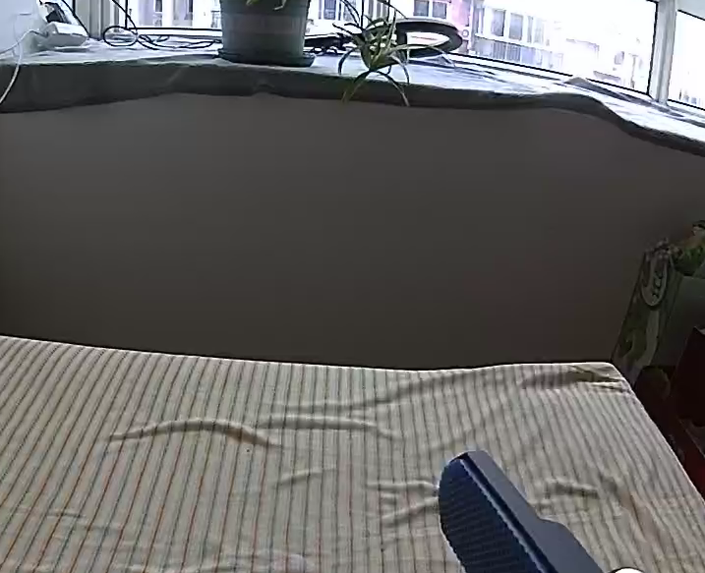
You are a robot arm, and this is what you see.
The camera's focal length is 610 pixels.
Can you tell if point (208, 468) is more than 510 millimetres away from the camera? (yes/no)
no
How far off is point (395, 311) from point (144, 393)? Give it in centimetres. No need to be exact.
approximately 55 centimetres
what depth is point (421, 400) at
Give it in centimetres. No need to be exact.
approximately 46 centimetres
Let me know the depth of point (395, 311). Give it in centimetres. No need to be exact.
approximately 92 centimetres
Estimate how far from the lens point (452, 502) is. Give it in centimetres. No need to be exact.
approximately 11 centimetres
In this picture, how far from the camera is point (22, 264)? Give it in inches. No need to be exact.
approximately 33 inches
